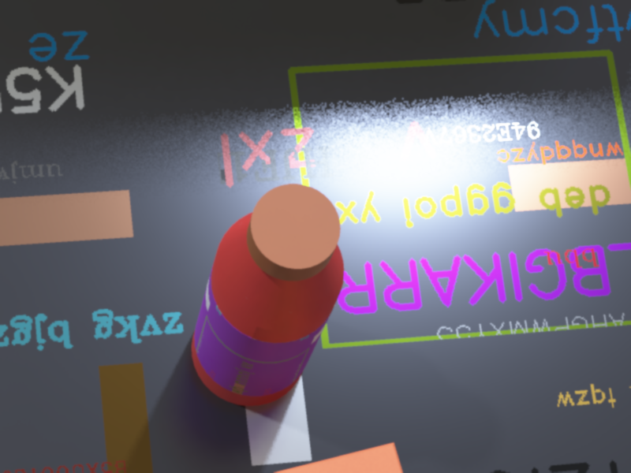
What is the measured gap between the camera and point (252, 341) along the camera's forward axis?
740 mm

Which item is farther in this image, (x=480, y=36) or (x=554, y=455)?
(x=480, y=36)

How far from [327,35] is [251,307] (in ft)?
0.64

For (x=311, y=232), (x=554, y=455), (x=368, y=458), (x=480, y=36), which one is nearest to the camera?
(x=311, y=232)

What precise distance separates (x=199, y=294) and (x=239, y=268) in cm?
12.2

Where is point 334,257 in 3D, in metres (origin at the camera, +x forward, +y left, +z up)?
(0.717, -0.007, -0.007)

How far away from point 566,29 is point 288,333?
237 millimetres

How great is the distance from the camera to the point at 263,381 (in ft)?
2.57

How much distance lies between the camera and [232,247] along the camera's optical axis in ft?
2.35

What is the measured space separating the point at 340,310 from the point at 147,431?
0.303 feet

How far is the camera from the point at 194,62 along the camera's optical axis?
0.86 meters

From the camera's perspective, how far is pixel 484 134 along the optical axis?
871 mm

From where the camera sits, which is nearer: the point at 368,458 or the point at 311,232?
the point at 311,232

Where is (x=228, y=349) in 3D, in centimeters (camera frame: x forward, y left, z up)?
(76.1, 3.2, -4.1)

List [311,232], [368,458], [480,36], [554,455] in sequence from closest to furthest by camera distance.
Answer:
[311,232], [368,458], [554,455], [480,36]

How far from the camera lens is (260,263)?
2.274ft

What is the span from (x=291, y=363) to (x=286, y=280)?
0.265 ft

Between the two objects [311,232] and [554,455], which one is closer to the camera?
[311,232]

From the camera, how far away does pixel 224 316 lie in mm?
737

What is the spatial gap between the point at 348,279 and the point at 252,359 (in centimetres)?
9.5

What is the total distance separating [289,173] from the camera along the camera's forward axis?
853mm

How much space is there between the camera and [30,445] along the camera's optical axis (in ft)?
2.63

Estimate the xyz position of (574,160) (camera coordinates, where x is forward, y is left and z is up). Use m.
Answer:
(0.872, -0.108, 0.032)
